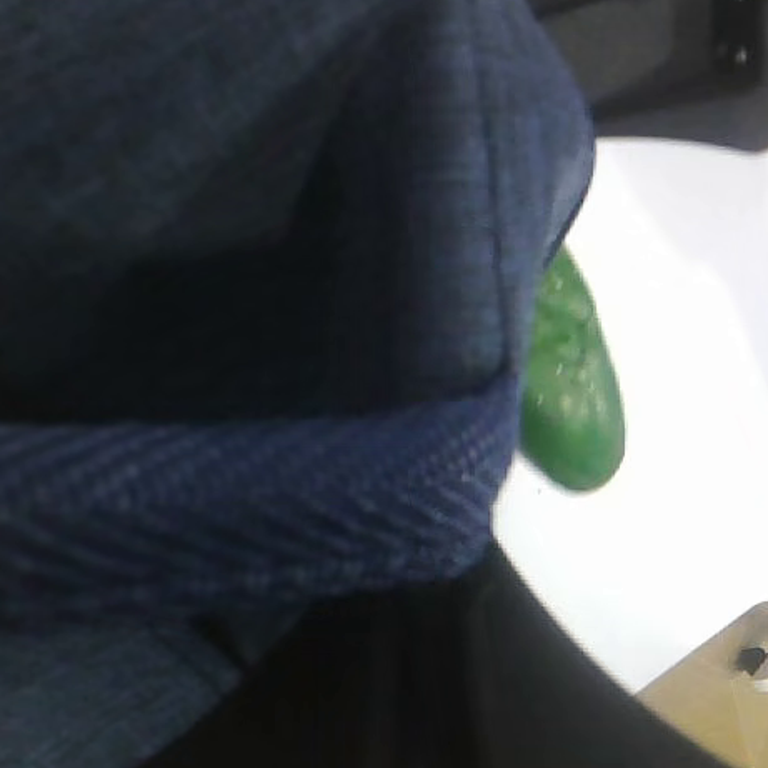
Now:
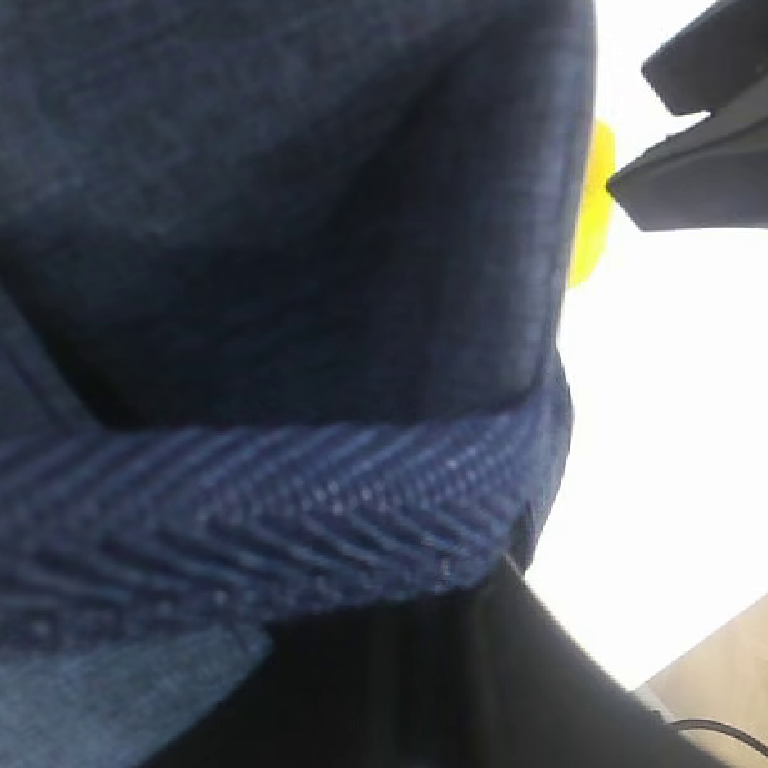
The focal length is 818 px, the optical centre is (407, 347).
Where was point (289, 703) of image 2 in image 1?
on the gripper
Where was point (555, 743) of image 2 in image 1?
on the gripper
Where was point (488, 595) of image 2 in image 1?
on the gripper
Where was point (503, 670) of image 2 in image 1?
on the gripper
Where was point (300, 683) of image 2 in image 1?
on the gripper
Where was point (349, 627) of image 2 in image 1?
on the gripper
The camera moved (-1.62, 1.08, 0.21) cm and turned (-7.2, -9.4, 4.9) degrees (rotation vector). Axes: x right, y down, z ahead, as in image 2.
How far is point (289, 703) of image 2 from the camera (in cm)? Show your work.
Match in image 1: it moves with the camera, so can't triangulate
Depth by eye ≈ 7.1 cm
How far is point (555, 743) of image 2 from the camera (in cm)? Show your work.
Match in image 1: it moves with the camera, so can't triangulate
Depth by eye ≈ 6.4 cm
